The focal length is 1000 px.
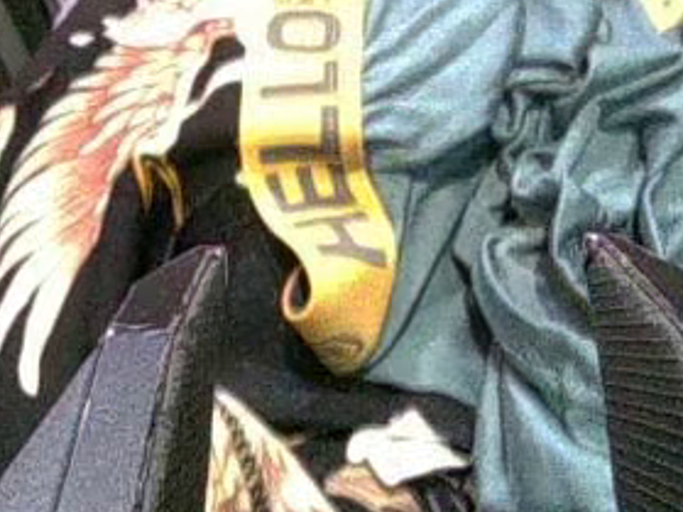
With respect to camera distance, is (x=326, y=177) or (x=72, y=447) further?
(x=326, y=177)

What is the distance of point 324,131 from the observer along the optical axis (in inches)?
10.04

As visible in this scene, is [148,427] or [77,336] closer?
[148,427]

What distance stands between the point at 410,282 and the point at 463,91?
5.1 cm

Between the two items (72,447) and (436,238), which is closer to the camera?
(72,447)

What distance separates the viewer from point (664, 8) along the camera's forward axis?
0.308 metres

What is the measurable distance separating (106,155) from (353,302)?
3.77 inches

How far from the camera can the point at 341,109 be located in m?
0.256

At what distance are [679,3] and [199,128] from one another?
0.506 ft

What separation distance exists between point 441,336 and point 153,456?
19.7 centimetres

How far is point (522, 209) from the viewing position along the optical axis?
263 mm

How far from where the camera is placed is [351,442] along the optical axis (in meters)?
0.259

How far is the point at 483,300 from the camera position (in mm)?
255

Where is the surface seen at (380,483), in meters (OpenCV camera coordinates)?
(0.009, 0.056, 0.258)

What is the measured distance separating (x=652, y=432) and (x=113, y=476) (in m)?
0.048

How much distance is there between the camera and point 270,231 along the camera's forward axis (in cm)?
25.5

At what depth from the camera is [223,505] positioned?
227mm

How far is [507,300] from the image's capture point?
0.814 feet

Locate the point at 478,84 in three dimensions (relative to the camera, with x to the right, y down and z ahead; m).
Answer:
(0.036, -0.045, 0.263)

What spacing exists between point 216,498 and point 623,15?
174 millimetres

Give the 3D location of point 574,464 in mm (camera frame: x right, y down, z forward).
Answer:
(51, 46, 232)
